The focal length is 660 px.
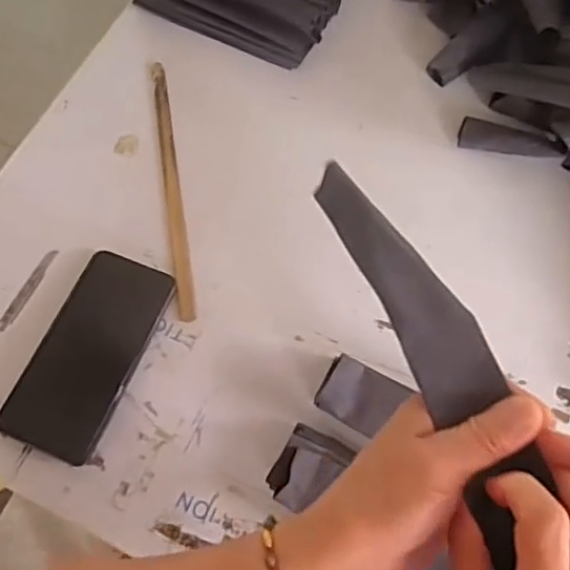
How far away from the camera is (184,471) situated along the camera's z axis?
1.693ft

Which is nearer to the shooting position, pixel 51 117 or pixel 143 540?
pixel 143 540

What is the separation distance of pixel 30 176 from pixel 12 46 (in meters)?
1.297

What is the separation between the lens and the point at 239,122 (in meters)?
0.631

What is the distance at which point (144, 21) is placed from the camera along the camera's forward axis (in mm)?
660

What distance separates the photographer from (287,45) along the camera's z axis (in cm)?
63.8

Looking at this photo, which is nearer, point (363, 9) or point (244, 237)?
point (244, 237)

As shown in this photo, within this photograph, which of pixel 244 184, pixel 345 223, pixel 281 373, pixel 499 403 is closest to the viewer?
pixel 499 403

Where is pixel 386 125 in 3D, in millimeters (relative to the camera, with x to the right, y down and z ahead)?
(99, -155, 637)

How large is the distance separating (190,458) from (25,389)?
14.0cm

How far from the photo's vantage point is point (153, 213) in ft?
1.941

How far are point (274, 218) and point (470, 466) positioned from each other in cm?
31.8

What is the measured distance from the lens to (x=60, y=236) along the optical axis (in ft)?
1.880

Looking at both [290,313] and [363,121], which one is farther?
[363,121]

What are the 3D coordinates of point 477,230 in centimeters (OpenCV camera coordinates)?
(17.5, -5.0, 61.1)

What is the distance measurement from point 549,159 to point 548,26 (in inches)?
4.64

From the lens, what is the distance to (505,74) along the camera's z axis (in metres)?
0.637

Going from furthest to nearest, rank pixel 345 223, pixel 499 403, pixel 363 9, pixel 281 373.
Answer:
1. pixel 363 9
2. pixel 281 373
3. pixel 345 223
4. pixel 499 403

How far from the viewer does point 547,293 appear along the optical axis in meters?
0.588

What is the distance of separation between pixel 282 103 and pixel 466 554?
0.444m

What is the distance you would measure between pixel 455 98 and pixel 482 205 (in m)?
0.117

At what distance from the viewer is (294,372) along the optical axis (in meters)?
0.546

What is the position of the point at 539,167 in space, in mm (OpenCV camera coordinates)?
(236, -110, 620)
